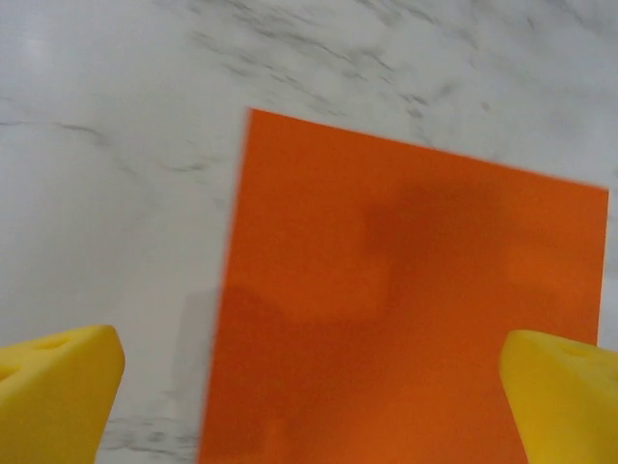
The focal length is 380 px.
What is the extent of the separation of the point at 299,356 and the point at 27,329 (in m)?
0.105

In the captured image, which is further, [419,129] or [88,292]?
[419,129]

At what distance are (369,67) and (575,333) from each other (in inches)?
6.74

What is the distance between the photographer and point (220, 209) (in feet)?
0.513

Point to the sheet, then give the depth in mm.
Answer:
[406,291], 174 mm

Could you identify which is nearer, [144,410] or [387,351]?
[144,410]

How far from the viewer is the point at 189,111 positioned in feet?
0.509

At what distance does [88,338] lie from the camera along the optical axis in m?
0.082

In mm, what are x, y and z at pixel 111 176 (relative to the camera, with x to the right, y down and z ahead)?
(-77, -21, 147)

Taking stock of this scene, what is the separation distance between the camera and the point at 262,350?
0.519 feet

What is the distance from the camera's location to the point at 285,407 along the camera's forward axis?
15.9 centimetres

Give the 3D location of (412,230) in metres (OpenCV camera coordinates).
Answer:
(0.049, 0.000, 0.175)

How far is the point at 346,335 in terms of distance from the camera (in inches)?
6.56

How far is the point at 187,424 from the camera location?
0.493 ft

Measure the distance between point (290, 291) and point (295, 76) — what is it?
0.094 m

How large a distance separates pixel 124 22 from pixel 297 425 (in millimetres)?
181

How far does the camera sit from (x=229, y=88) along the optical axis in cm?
15.9
